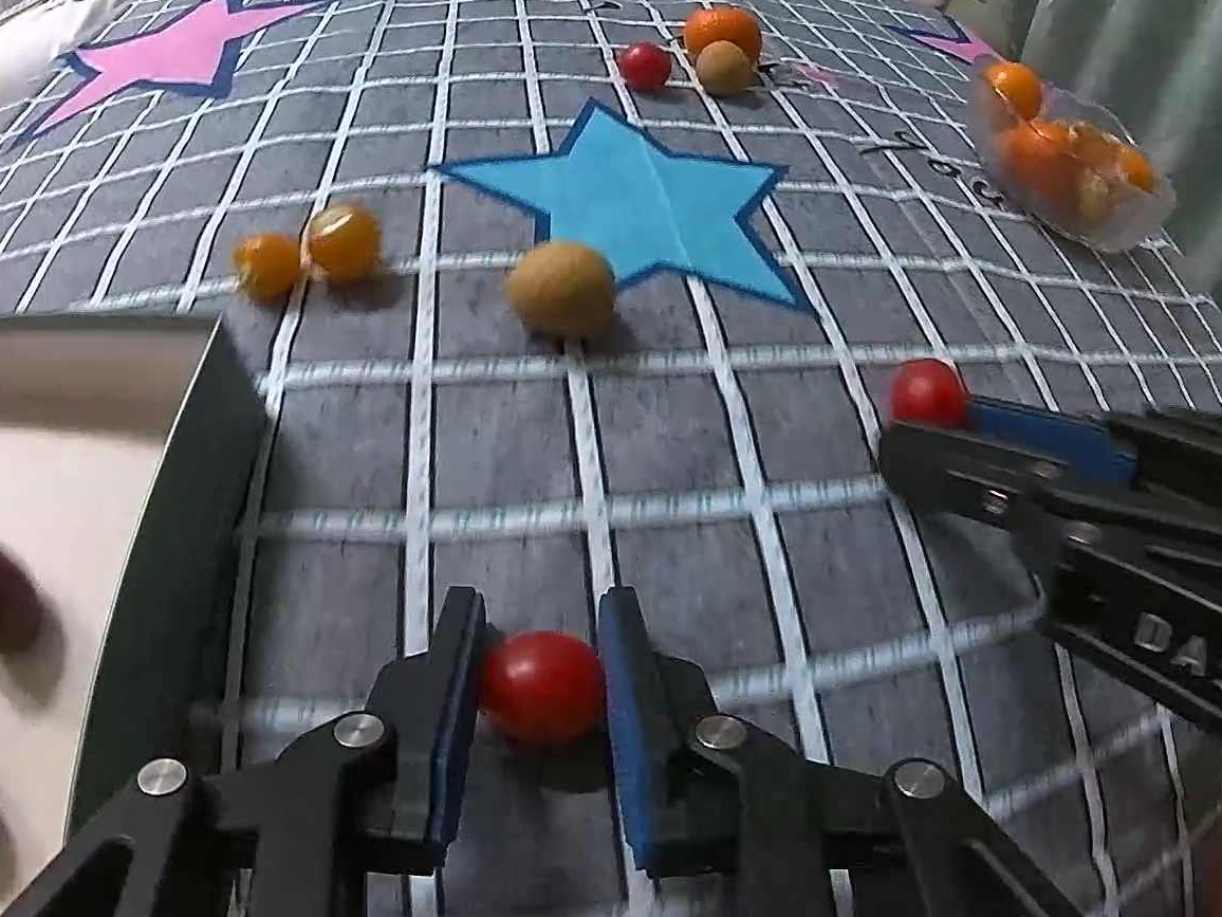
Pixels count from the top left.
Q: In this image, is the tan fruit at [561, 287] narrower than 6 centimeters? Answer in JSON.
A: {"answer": true}
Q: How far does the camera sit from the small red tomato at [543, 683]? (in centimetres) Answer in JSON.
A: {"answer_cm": 10.3}
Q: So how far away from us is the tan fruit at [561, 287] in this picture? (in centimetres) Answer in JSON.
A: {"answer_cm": 15.7}
